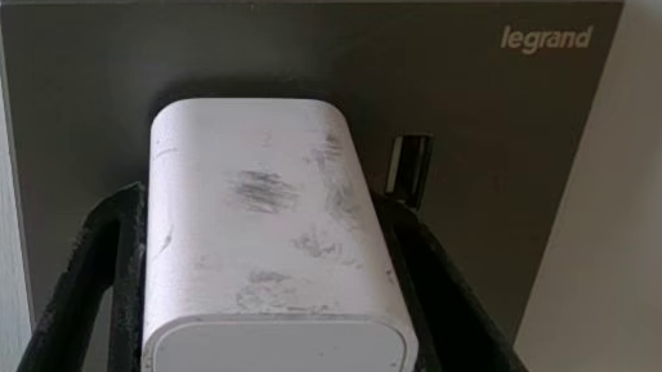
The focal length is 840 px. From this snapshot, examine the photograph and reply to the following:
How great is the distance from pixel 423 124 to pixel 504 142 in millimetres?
13

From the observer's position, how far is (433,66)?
12.5cm

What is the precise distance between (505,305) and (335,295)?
66mm

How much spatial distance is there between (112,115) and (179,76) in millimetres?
11

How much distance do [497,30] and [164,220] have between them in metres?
0.055

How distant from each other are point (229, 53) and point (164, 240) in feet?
0.105

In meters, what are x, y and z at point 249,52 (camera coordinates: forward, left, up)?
(0.118, 0.012, 0.019)

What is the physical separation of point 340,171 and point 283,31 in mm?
22

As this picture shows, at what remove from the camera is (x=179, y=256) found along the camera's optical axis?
9.5cm

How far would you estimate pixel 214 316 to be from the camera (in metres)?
0.088

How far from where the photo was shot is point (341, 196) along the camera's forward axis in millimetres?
108

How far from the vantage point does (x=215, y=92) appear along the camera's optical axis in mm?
120

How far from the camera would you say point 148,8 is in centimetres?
11.2

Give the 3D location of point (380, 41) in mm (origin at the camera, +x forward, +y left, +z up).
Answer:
(122, -6, 20)

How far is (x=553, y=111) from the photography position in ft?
0.435

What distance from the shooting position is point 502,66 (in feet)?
0.417

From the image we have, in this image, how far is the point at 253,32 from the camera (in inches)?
4.61

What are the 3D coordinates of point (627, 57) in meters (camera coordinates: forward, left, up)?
(0.140, -0.044, 0.019)
